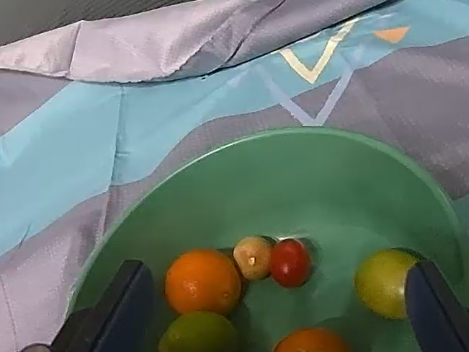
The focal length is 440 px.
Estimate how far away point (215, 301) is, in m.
0.24
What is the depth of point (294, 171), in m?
0.25
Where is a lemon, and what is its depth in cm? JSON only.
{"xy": [384, 282], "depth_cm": 20.9}
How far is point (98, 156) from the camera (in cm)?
45.0
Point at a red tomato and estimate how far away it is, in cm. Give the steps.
Pixel: (290, 262)
Edge pixels: (289, 288), (293, 239)
Apparent size = sqrt((293 - 289)^2 + (288 - 239)^2) = 49 px
Actual size ≈ 2.9 cm
Distance from the camera = focal length * actual size / apparent size = 440 * 2.9 / 49 = 26.0 cm
